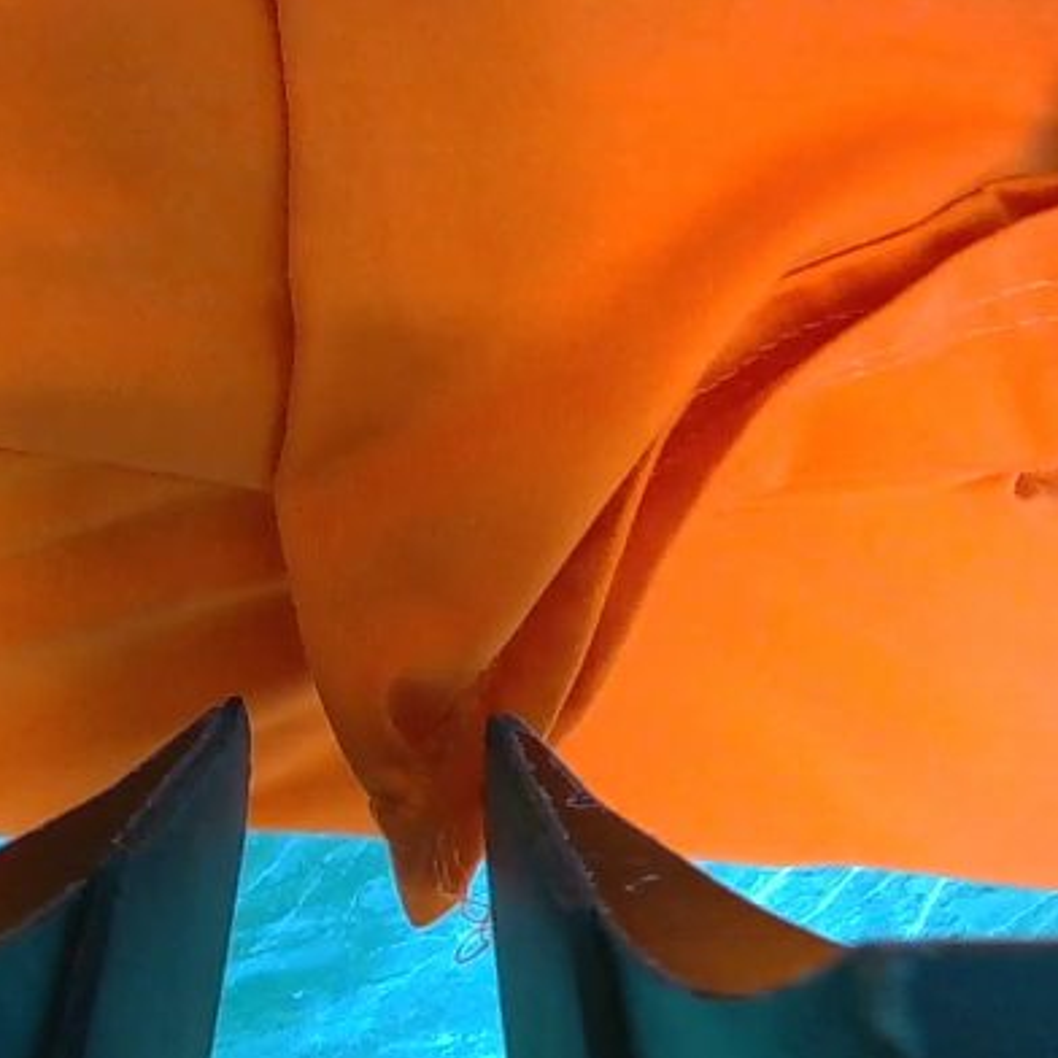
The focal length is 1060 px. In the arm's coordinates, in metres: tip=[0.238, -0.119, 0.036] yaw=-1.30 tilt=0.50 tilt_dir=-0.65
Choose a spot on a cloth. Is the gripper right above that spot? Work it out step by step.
Cloth: pixel (694, 365)
Going straight down, the gripper lands at: (364, 734)
Error right in the picture ≈ 0.048 m
Error up in the picture ≈ 0.047 m
Picture right, in the arm's axes = (cos(yaw), sin(yaw)) = (cos(-1.30), sin(-1.30)) = (0.267, -0.964)
Picture up, in the arm's axes = (-sin(yaw), cos(yaw)) = (0.964, 0.267)
Move = error right · picture right + error up · picture up = 0.048 · (0.267, -0.964) + 0.047 · (0.964, 0.267) = (0.058, -0.034) m
Target = tip + move = (0.238, -0.119) + (0.058, -0.034) = (0.296, -0.153) m
Length of the move = √(0.058² + (-0.034)²) = 0.067 m
Lined up (within 0.02 m)? 0.067 ≥ 0.02, so no
